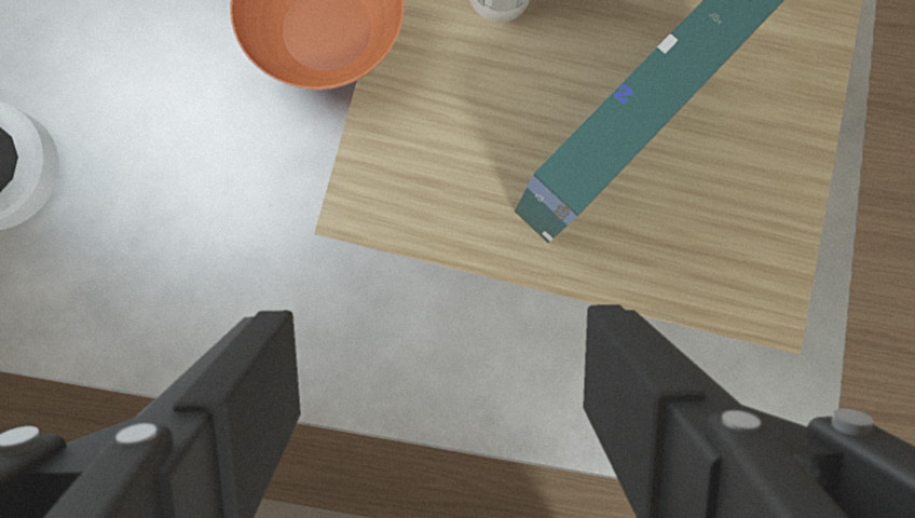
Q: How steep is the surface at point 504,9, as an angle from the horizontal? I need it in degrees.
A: 89 degrees
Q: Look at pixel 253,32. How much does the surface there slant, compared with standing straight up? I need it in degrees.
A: 39 degrees
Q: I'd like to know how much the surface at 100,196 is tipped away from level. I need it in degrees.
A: 0 degrees
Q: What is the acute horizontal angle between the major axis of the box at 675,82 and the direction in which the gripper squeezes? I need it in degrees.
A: 45 degrees
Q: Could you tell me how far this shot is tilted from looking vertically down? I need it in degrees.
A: 7 degrees
